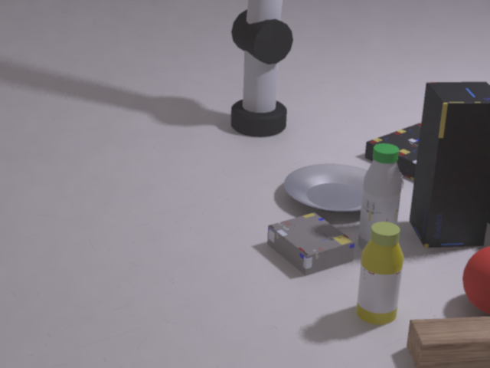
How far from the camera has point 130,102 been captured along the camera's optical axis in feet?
5.133

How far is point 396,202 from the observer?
3.642 ft

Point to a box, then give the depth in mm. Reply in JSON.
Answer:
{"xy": [452, 165], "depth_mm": 1103}

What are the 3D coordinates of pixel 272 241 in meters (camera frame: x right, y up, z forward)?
(0.034, -0.071, 1.134)

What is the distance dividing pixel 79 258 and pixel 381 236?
14.65 inches

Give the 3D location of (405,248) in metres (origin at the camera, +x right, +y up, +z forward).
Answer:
(0.200, -0.080, 1.151)

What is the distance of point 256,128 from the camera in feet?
4.718

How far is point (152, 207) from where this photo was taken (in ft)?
4.028

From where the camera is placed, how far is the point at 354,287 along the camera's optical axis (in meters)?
1.067

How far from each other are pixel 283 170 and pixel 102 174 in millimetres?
261

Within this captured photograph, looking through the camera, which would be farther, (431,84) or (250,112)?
(250,112)

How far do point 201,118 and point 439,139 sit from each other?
1.716 feet

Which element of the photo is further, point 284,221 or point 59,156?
point 59,156

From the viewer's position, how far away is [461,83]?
1.125 metres

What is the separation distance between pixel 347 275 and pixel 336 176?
0.248 m

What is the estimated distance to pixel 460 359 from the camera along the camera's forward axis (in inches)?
36.36

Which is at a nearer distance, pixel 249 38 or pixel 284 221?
pixel 284 221

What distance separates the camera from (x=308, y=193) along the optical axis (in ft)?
4.162
